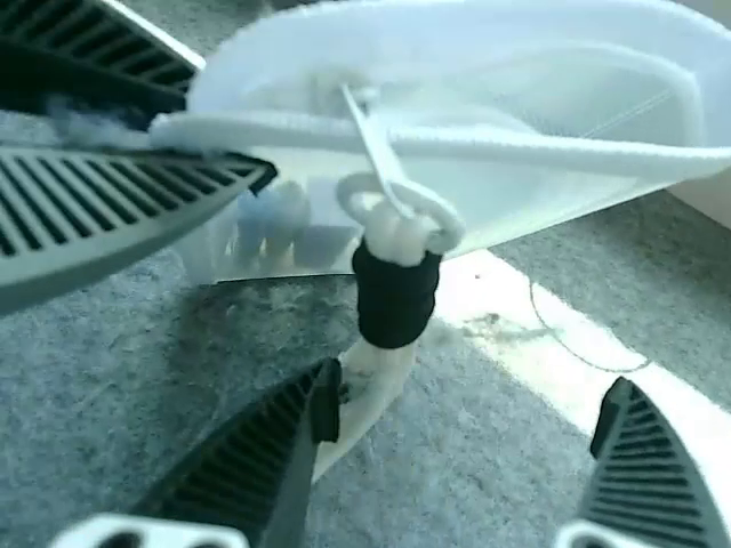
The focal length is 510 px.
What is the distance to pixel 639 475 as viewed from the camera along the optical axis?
0.091 meters

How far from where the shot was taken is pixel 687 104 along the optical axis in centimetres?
12.6

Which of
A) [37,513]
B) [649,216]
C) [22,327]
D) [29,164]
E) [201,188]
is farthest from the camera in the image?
[649,216]

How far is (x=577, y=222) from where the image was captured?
37.9 cm

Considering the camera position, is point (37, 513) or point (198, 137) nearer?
point (198, 137)

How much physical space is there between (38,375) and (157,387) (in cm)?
4.9

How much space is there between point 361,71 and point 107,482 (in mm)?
192

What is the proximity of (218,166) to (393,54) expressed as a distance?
0.129 ft

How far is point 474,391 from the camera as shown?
0.271 meters

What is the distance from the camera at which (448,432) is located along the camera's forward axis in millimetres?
253

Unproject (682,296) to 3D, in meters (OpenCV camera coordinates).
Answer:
(0.212, 0.015, 0.360)

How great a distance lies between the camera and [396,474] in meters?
0.235

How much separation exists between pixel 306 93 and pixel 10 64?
0.175 ft

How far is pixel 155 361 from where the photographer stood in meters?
0.238

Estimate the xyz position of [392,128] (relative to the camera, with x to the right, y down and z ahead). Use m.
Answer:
(0.003, -0.029, 0.100)

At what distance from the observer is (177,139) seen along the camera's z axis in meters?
0.099

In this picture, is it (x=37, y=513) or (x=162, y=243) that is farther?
(x=37, y=513)

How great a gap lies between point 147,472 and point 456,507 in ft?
0.436

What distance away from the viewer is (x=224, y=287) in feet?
0.884

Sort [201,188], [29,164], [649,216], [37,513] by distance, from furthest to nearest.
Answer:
[649,216], [37,513], [201,188], [29,164]

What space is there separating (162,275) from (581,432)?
0.764 ft

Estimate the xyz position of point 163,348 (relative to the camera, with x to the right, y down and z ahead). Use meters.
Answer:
(-0.100, 0.035, 0.242)

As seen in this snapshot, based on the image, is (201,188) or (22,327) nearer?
(201,188)
